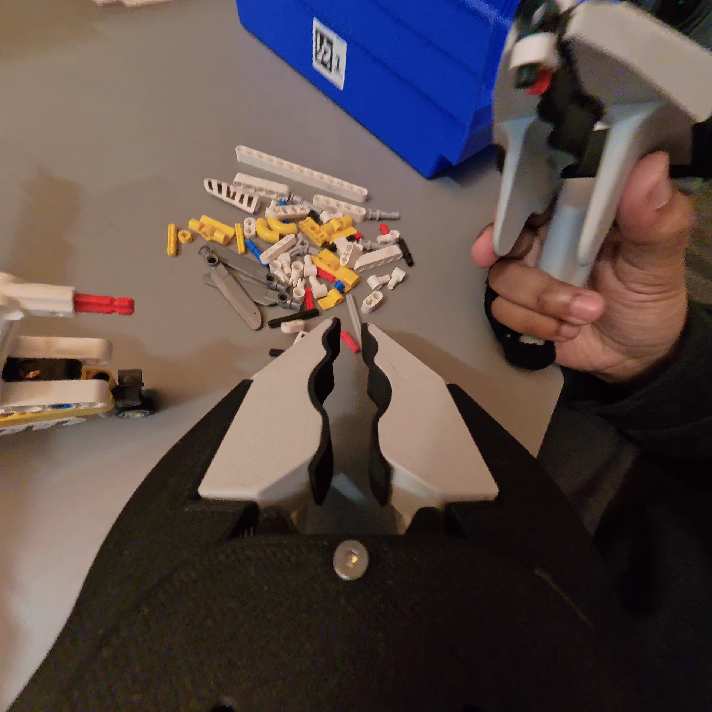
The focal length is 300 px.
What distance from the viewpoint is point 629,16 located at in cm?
6.8

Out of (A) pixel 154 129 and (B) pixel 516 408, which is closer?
(B) pixel 516 408

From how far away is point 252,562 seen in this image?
5.0 centimetres

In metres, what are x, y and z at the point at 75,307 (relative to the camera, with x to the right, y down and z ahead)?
(-0.068, -0.012, 0.073)

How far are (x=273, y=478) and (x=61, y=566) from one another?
0.127m

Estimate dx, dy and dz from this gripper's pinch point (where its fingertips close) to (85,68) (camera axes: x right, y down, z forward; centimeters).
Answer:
(-21.7, -21.6, 8.7)

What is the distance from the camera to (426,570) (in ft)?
0.160

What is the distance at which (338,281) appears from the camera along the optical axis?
190 millimetres

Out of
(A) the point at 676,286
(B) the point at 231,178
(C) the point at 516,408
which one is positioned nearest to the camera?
(A) the point at 676,286

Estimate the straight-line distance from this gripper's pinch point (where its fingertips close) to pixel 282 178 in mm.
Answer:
156

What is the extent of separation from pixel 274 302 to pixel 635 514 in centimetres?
27.1

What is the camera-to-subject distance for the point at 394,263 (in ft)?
0.713

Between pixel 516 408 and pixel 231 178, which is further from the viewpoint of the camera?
pixel 231 178

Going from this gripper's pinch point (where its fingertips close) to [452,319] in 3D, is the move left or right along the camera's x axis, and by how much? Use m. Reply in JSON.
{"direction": "right", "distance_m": 0.067}

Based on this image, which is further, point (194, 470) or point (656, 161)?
point (656, 161)

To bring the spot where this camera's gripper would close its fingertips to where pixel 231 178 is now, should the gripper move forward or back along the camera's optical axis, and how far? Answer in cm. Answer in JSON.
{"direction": "forward", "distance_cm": 6.9}

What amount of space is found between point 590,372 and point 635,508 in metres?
0.098

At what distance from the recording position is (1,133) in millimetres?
200

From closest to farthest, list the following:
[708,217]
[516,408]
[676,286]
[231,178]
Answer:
[676,286] < [516,408] < [231,178] < [708,217]

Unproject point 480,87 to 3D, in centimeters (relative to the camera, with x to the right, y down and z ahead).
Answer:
(7.9, -17.0, 18.9)

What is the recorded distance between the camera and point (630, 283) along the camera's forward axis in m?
0.139

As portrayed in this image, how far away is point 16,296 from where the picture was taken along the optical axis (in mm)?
66

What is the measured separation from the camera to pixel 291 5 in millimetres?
249

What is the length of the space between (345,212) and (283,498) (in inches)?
8.13

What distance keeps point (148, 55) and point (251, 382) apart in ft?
1.146

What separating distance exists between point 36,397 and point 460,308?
0.216 m

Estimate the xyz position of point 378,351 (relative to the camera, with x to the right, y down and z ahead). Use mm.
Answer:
(9, -2, 112)
